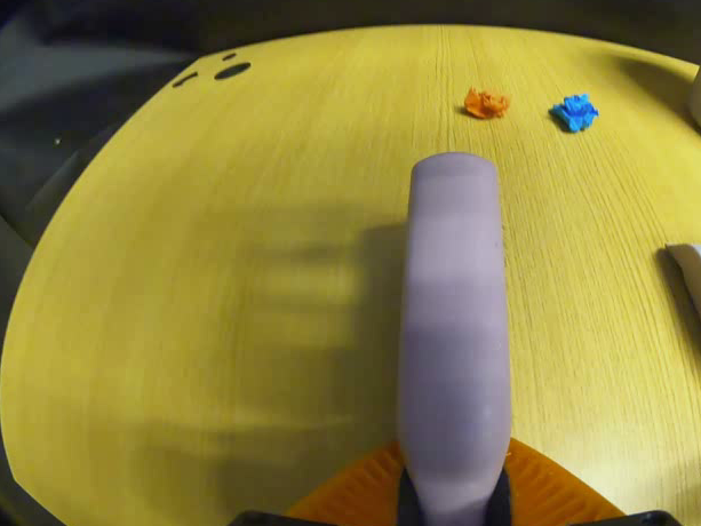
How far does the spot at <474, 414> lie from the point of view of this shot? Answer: 9.7cm
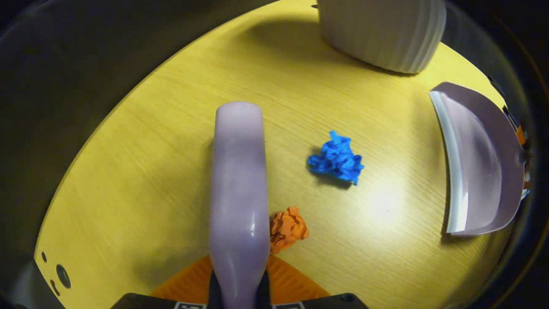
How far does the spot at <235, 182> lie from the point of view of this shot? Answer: 11.3cm
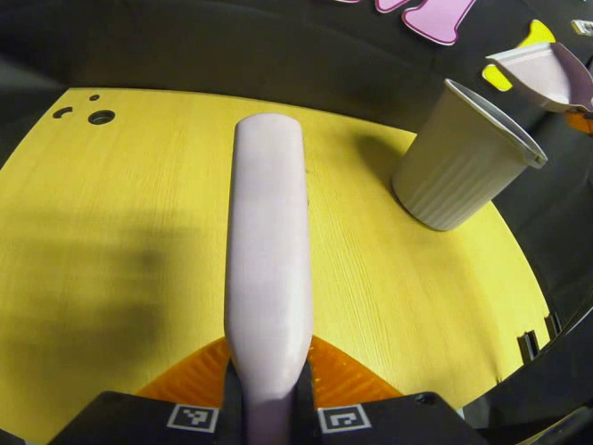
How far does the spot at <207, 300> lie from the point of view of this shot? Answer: 29.0cm
